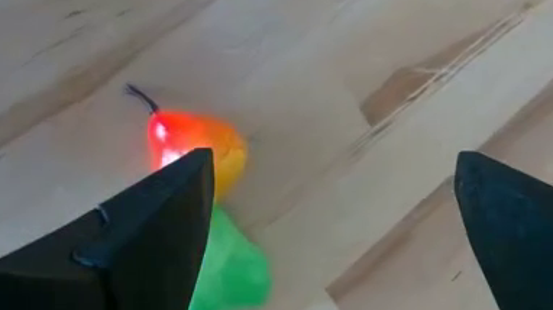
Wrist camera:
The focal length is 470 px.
Relative to the jaws, the side-to-side position of the orange-red toy pear at (181, 131) is 5 cm to the left.
Moving straight along its axis, the tool tip reaches the level of the orange-red toy pear at (181, 131) after 5 cm.
